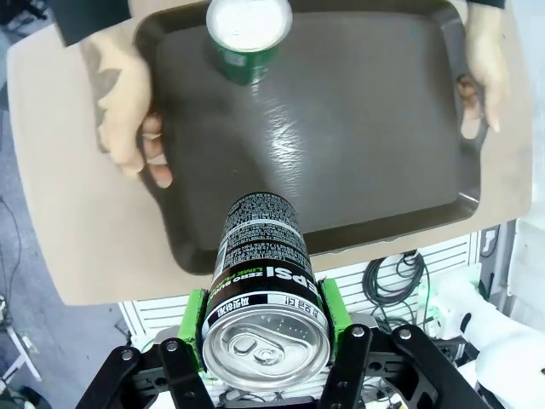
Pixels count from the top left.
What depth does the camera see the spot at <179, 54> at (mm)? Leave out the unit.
304
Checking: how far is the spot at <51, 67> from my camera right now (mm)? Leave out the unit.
449
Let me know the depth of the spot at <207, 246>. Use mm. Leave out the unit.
362
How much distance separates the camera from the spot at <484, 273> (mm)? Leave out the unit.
1617
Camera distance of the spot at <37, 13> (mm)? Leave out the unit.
1027
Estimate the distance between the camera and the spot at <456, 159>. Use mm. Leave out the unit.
358
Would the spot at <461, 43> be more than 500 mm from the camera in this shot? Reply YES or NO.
NO
